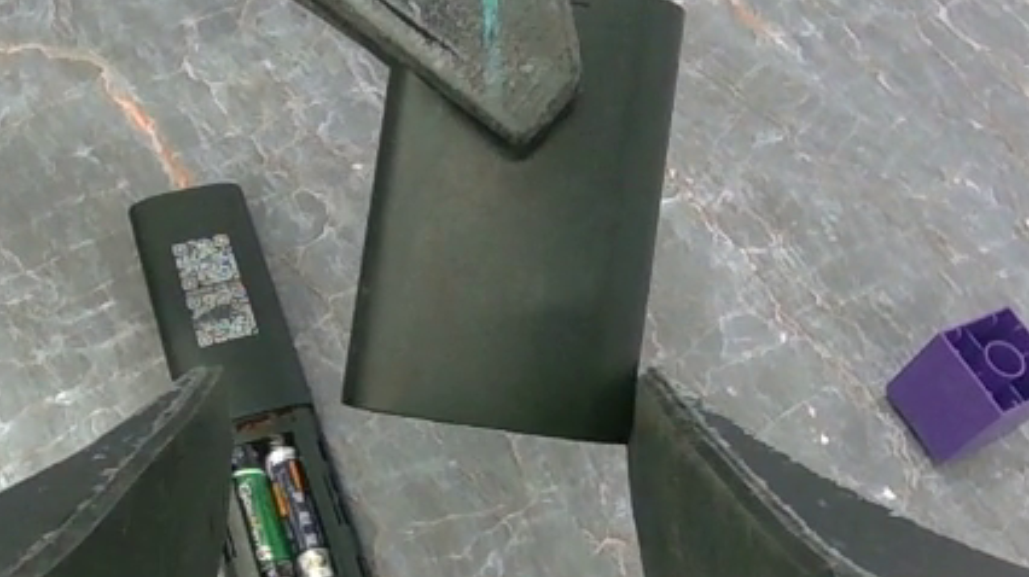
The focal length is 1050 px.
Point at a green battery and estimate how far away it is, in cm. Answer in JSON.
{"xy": [254, 493], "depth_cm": 30.3}
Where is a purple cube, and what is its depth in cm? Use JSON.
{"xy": [981, 375], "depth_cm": 33.0}
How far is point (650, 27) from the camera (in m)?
0.14
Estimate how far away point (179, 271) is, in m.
0.34
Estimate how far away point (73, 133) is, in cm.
38.5
